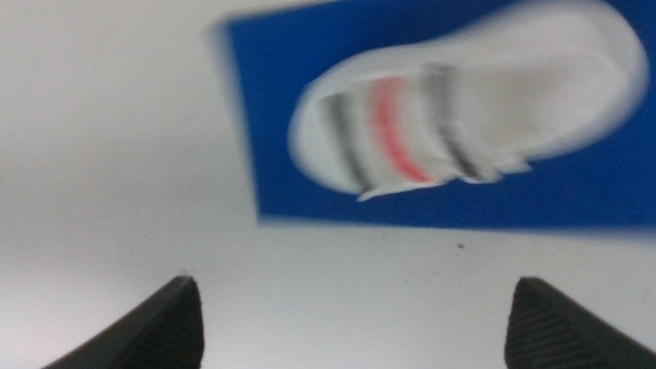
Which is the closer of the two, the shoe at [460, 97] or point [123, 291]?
shoe at [460, 97]

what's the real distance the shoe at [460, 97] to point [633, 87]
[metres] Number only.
0.069

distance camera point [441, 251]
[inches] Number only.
9.2

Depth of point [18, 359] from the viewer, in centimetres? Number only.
30.8

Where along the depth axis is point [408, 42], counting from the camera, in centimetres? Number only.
20.8

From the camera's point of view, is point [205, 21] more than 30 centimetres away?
no

